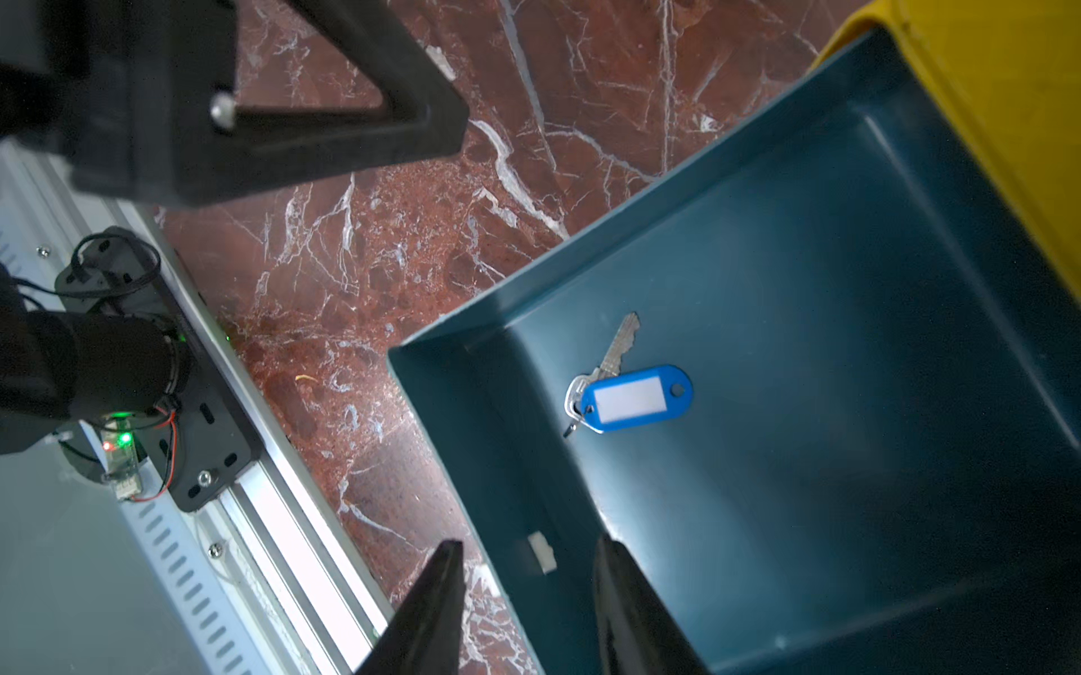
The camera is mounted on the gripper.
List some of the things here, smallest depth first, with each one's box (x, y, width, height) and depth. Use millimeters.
1. dark teal box: [389, 32, 692, 641]; 150 mm
2. key with blue tag: [563, 312, 130, 126]; 173 mm

